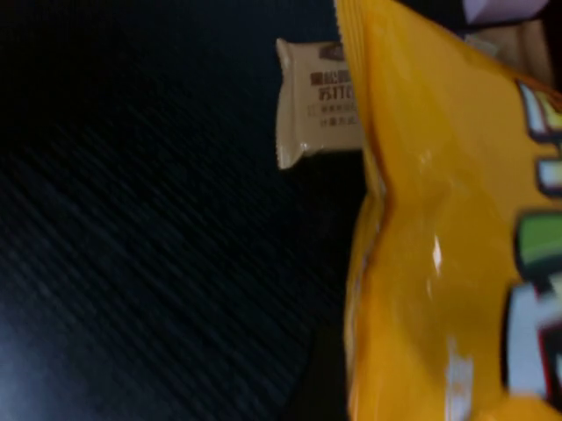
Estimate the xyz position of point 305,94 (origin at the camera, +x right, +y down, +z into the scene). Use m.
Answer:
(0.012, -0.062, 0.260)

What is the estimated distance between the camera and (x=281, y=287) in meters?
0.260

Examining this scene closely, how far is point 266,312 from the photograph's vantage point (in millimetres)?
258

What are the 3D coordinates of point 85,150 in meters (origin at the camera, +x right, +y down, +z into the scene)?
(-0.095, -0.035, 0.262)

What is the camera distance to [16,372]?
24.9 centimetres

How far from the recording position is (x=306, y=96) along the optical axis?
0.260m

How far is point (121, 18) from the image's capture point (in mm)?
271

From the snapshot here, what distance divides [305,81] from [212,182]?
0.068 meters

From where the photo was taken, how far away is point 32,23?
0.269 meters

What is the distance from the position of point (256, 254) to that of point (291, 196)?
3.4 cm

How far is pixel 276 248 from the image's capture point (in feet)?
0.859

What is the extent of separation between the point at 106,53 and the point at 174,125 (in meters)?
0.050

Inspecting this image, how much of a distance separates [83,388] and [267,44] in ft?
0.628

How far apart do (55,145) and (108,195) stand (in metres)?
0.035

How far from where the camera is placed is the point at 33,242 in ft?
0.839

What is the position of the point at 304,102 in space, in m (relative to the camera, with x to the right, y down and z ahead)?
(0.012, -0.058, 0.259)

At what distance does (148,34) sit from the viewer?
0.271 m

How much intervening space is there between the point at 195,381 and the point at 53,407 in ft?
0.216
